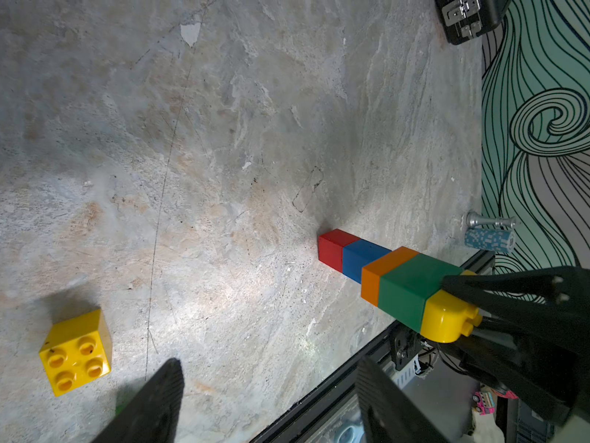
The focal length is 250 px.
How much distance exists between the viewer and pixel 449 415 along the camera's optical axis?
0.597 meters

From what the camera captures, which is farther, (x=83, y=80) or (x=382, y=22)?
(x=382, y=22)

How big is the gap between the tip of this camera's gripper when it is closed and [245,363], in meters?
0.205

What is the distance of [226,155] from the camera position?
0.236 metres

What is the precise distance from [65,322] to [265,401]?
0.738 feet

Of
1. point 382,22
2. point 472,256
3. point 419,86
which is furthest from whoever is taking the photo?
point 472,256

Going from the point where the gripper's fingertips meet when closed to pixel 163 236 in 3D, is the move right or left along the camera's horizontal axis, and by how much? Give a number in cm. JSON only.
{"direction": "left", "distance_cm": 10.7}

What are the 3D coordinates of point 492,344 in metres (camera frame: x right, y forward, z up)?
(0.159, 0.218, -0.094)

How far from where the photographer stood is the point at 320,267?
323mm

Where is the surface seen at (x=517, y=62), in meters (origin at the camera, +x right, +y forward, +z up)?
(0.435, 0.547, 0.293)

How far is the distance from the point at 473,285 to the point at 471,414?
0.694 metres

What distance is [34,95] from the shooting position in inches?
5.98

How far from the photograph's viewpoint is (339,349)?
35.9 cm

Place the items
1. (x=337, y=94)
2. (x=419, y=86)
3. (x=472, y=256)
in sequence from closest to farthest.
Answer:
(x=337, y=94), (x=419, y=86), (x=472, y=256)

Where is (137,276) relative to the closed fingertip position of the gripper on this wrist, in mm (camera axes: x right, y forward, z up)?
(-125, 104, 8)

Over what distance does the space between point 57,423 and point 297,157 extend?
1.009 feet

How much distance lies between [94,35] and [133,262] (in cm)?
16.2

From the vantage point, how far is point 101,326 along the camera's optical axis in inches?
6.60

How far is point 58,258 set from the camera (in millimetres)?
166

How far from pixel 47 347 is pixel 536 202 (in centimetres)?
81.3

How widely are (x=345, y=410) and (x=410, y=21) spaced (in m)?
0.537

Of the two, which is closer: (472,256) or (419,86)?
(419,86)

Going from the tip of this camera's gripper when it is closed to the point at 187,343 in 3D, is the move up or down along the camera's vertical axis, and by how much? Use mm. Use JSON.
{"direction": "down", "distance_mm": 58}

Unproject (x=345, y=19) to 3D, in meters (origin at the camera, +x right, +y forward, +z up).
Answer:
(0.058, 0.308, 0.225)

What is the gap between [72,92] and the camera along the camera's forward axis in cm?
16.4

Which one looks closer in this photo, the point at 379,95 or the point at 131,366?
the point at 131,366

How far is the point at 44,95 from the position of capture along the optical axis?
0.155 m
